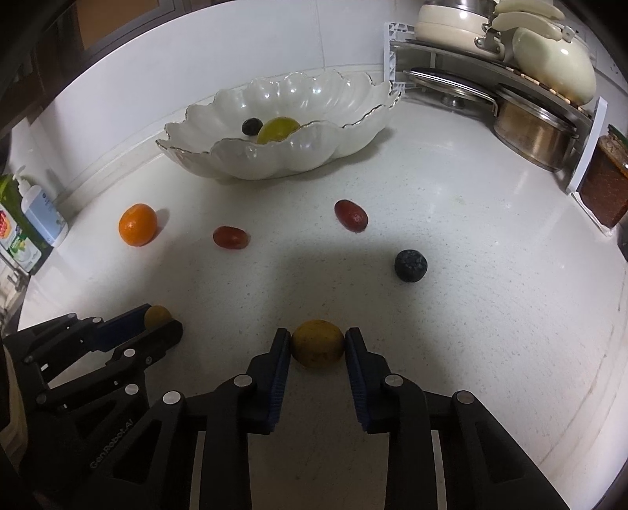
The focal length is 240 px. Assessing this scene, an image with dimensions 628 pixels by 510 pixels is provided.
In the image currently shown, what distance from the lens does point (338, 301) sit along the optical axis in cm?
14.7

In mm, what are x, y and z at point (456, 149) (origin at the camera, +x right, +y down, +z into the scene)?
(179, -155, 246)

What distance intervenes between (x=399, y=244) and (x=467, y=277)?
0.055m

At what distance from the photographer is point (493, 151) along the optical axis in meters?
0.248

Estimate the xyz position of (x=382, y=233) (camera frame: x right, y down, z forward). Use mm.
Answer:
(49, -27, 175)

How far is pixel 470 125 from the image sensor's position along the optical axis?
30.0cm

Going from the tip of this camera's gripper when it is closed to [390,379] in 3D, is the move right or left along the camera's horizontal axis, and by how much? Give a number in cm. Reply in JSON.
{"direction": "right", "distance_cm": 2.4}

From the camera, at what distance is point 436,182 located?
207mm

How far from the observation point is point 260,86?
302mm

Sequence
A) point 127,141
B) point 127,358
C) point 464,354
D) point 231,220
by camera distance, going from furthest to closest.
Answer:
point 127,141
point 231,220
point 464,354
point 127,358

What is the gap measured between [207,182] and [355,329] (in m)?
0.235

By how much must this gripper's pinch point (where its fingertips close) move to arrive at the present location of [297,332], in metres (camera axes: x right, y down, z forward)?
(-0.011, -0.005, -0.012)

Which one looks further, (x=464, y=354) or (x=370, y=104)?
(x=370, y=104)

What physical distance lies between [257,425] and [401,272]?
12.0cm

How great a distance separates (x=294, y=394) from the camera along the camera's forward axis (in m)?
0.118

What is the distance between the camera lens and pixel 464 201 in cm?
19.0

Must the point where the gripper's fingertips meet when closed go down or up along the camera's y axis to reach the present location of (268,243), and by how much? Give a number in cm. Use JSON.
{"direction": "up", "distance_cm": 5.7}

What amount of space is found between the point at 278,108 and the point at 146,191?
233 millimetres

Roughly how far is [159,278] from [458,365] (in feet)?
0.749

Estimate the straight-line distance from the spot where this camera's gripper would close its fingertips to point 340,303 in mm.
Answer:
27

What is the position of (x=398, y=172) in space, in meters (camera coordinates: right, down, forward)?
(0.081, -0.098, 0.219)

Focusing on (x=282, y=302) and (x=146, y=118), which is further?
(x=146, y=118)

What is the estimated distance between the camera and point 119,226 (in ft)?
0.595

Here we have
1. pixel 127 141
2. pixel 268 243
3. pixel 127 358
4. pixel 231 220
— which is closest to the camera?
pixel 127 358

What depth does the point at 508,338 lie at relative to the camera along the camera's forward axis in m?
0.117

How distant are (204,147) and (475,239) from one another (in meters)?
0.319

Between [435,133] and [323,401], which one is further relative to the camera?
[435,133]
